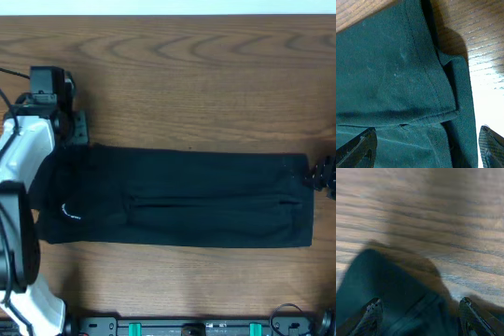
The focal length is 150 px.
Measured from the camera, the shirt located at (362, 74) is 19.3 centimetres away.
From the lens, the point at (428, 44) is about 13.1 centimetres away.
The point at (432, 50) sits 13.0 centimetres from the camera.
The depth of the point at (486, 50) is 12.0 centimetres.
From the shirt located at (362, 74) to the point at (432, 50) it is 10.5 centimetres.
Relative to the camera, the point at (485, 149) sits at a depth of 8.5 centimetres.
